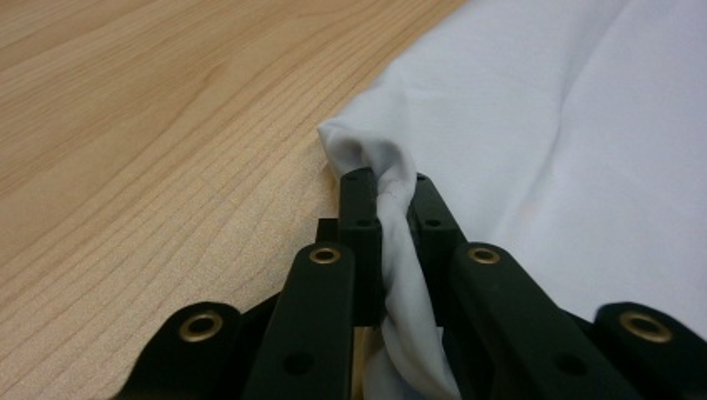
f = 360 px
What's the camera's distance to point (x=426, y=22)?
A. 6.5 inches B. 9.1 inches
A.
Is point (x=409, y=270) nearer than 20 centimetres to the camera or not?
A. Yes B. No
A.
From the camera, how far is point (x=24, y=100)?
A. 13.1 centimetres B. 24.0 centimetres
A.
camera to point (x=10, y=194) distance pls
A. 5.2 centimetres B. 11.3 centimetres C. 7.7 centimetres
B.
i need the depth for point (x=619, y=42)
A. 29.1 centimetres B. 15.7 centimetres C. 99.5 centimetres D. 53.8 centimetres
B.
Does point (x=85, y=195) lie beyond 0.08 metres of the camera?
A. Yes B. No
A.
